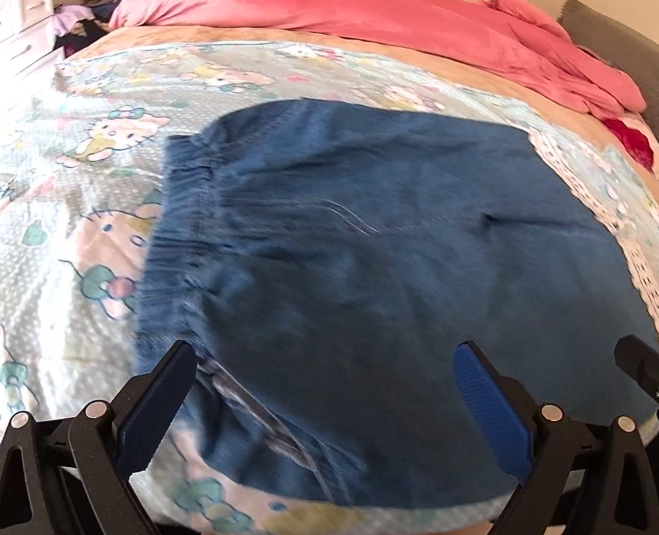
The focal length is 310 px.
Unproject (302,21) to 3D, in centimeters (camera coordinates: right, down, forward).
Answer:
(-5.5, -54.1, 53.5)

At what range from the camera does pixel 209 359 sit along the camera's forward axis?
124 millimetres

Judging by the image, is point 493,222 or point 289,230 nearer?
point 289,230

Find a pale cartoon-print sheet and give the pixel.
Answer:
(42, 179)

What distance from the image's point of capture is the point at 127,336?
14.0cm

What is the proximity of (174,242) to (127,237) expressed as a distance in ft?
0.16

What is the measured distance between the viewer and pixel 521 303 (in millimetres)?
186

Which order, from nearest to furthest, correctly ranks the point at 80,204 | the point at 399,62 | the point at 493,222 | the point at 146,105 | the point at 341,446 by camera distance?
the point at 341,446 → the point at 80,204 → the point at 493,222 → the point at 146,105 → the point at 399,62

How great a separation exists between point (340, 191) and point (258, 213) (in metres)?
0.06

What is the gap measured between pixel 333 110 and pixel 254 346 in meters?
0.23

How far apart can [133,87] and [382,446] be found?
18.15 inches

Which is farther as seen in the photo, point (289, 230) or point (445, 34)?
point (445, 34)

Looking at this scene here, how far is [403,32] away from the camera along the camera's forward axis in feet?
1.85

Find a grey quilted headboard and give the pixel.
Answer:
(654,82)

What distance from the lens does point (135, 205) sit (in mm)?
191

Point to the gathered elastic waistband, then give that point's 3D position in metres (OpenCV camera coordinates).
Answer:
(179,219), at (-0.088, -0.028, 0.169)

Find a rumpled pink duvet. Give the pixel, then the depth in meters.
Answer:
(348, 6), 0.529 meters

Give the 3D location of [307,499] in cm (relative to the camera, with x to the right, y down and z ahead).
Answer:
(-0.9, 10.4, 11.2)

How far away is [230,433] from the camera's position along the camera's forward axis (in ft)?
0.38

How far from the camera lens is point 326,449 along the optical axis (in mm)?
113

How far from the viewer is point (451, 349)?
161mm
